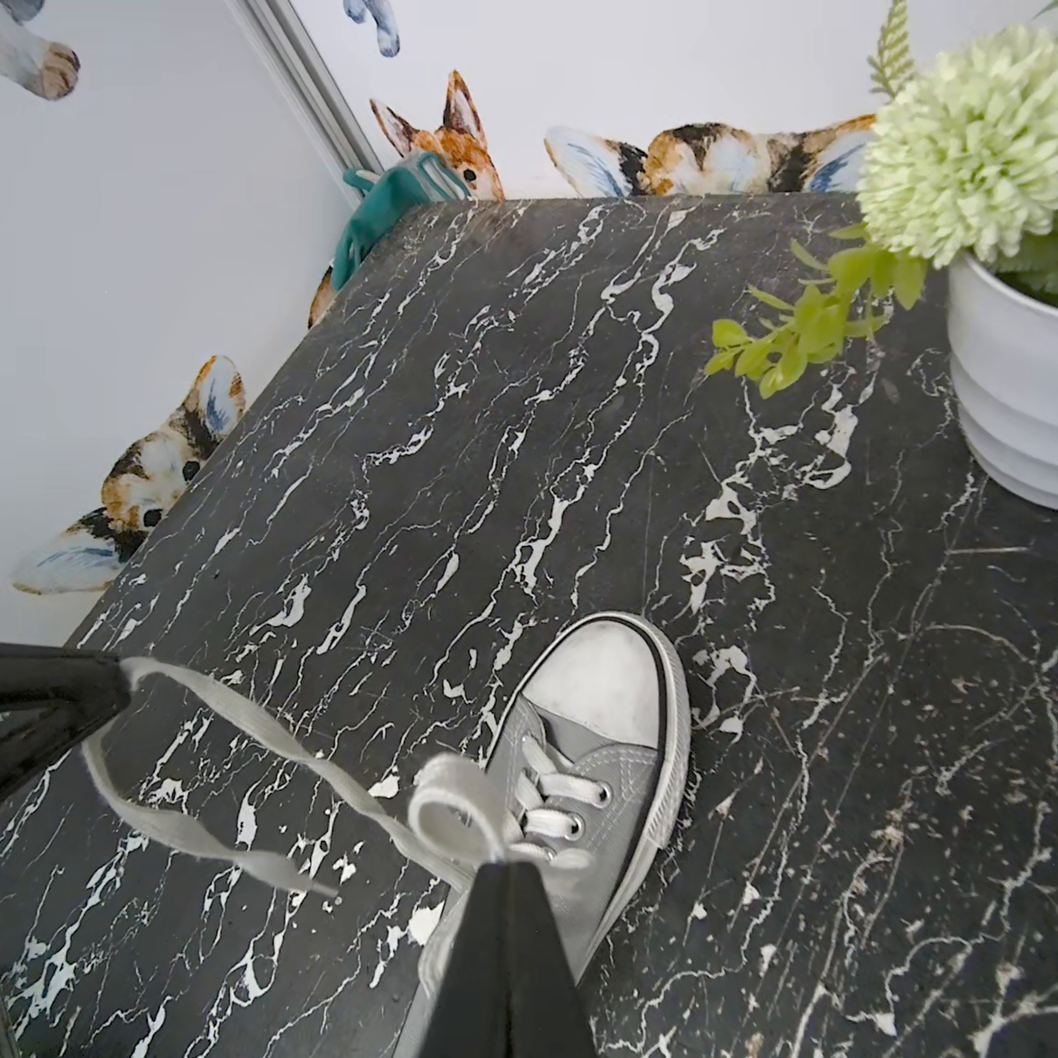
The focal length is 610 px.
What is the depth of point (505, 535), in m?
0.396
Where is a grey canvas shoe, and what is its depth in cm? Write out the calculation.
Pixel: (586, 760)
Endpoints: (500, 730), (670, 837)
Size in pixels = √((670 - 500)² + (837 - 730)²) = 201 px
True size ≈ 8.5 cm
Distance = focal length × true size / size in pixels = 610 × 8.5 / 201 = 25.8 cm
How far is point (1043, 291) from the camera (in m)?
0.211
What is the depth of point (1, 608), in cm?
57.8
